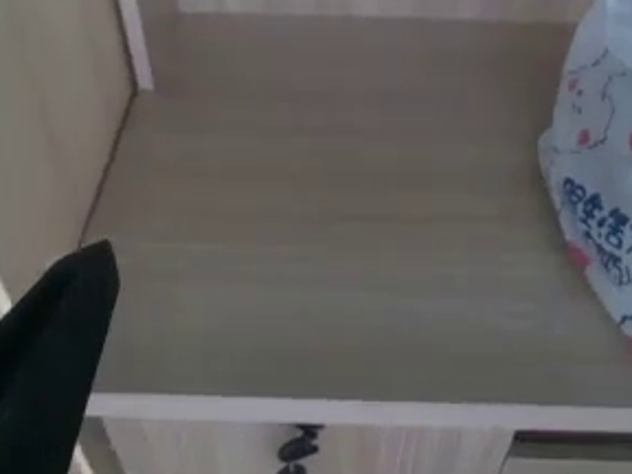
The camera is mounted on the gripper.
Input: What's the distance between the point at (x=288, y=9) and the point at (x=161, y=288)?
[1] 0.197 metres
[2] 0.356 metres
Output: [2] 0.356 metres
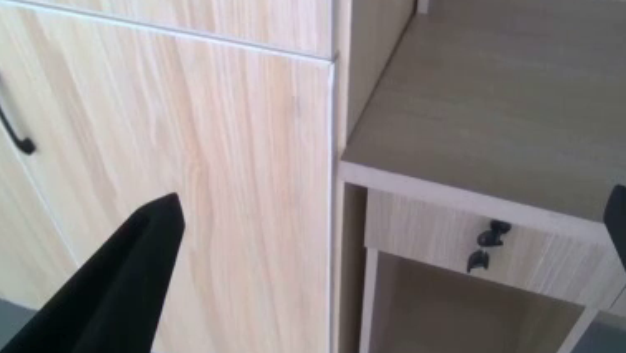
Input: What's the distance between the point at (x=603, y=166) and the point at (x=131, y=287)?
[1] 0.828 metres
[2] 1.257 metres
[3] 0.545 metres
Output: [3] 0.545 metres
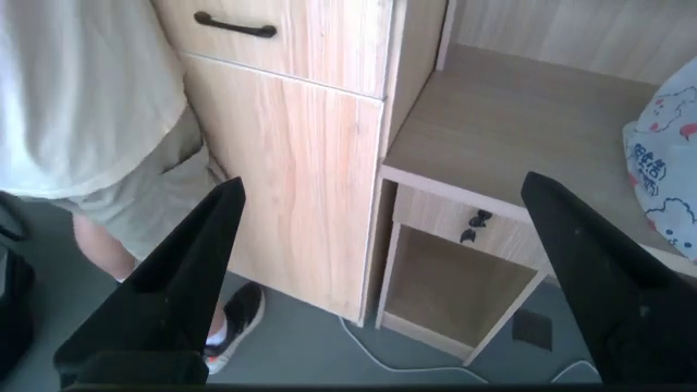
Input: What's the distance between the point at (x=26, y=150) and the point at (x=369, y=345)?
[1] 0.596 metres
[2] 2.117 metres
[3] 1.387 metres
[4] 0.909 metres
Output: [4] 0.909 metres
